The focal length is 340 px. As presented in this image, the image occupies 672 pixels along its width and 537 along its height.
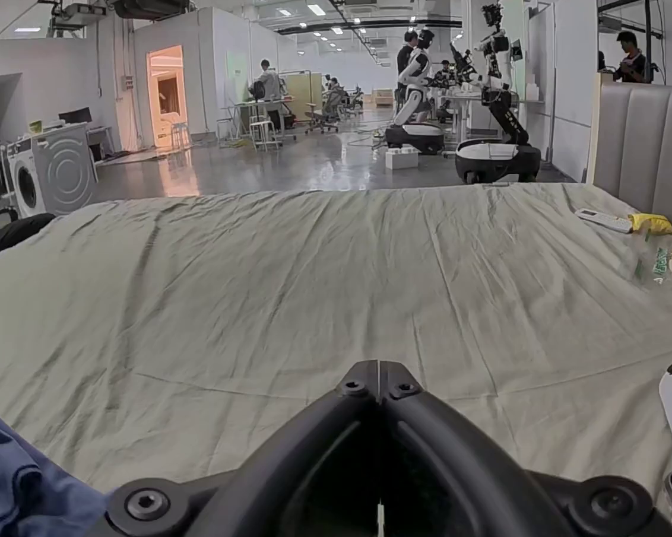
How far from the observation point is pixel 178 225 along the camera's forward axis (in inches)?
33.20

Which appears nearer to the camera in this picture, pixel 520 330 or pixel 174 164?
pixel 520 330

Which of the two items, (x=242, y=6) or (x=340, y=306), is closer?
(x=340, y=306)

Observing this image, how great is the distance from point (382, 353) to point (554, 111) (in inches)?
137.14

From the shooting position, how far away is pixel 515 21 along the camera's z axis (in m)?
2.701

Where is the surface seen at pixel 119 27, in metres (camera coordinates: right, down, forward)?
(-5.051, -4.975, 5.175)

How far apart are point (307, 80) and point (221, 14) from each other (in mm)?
2568

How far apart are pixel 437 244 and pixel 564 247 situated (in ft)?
0.848

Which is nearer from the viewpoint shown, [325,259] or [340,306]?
[340,306]

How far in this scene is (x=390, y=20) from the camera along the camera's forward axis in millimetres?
5843

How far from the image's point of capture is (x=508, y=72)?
1977 millimetres

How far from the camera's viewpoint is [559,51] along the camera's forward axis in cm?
222.3

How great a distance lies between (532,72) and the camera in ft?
9.603

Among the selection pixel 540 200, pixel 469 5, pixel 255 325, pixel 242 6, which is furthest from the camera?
pixel 242 6

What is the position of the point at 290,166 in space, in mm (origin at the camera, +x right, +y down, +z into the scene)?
(-576, -1233, 3985)

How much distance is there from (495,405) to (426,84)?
3995 millimetres

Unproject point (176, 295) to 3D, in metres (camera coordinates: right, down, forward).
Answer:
(-0.272, 0.051, 0.540)

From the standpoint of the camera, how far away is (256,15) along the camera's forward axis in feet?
20.488

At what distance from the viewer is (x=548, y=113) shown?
2.752m

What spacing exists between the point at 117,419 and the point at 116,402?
0.026 meters

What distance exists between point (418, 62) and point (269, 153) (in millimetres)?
2570

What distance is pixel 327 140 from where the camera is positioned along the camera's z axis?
17.465 feet

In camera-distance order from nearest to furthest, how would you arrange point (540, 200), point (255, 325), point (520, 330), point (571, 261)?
point (520, 330) → point (255, 325) → point (571, 261) → point (540, 200)
